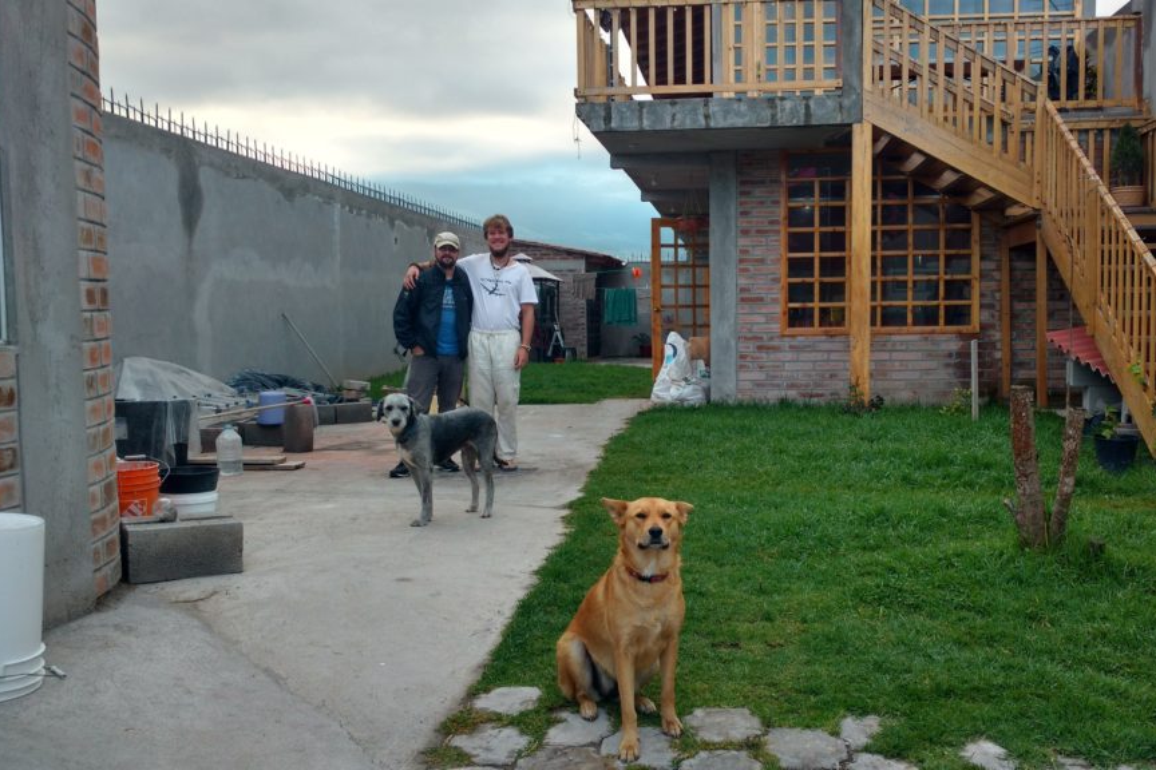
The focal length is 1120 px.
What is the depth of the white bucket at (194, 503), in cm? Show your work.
Opposite edges: (163, 497), (218, 493)
Physical size ≈ 28.8 cm
Size in pixels = √((218 - 163)² + (497 - 493)²) = 55 px
Depth = focal length · physical size / size in pixels = 1120 · 28.8 / 55 = 586.5 cm
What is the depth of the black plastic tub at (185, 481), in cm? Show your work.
Opposite edges: (161, 479), (218, 479)
Physical size ≈ 29.4 cm
Size in pixels = 218 - 161 = 57 px
Depth = focal length · physical size / size in pixels = 1120 · 29.4 / 57 = 577.7 cm
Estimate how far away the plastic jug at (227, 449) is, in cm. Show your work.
Opposite edges: (228, 424), (230, 475)
Physical size ≈ 38.0 cm
Size in pixels = √((230 - 228)² + (475 - 424)²) = 51 px
Depth = focal length · physical size / size in pixels = 1120 · 38.0 / 51 = 834.5 cm
